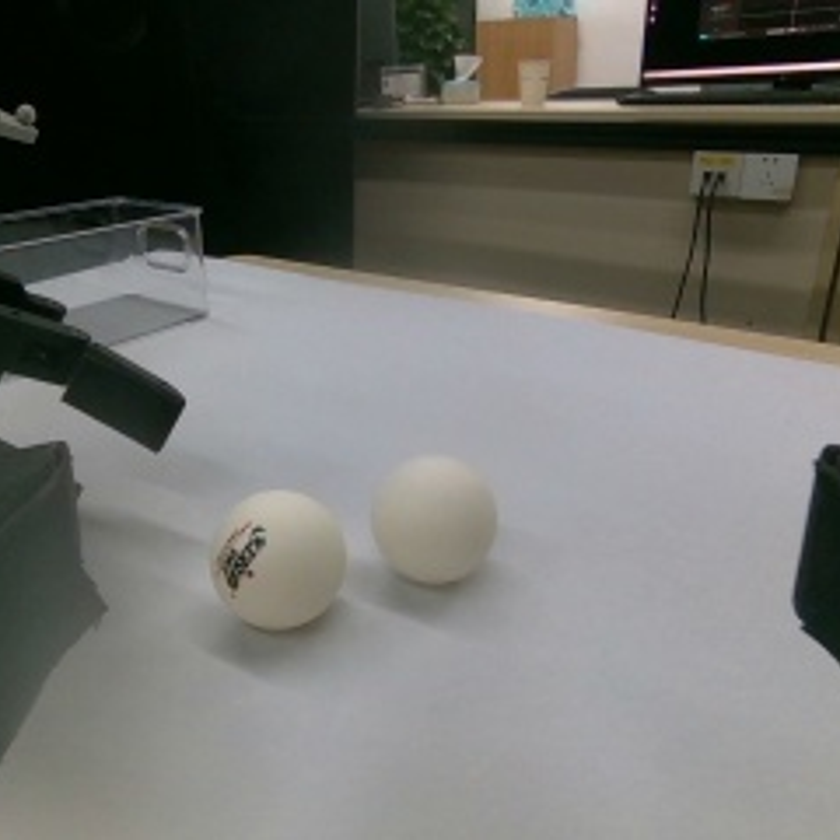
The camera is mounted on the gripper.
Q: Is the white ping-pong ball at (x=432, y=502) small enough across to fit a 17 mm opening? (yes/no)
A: no
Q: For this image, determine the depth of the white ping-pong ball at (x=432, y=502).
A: I'd estimate 8.8 in.
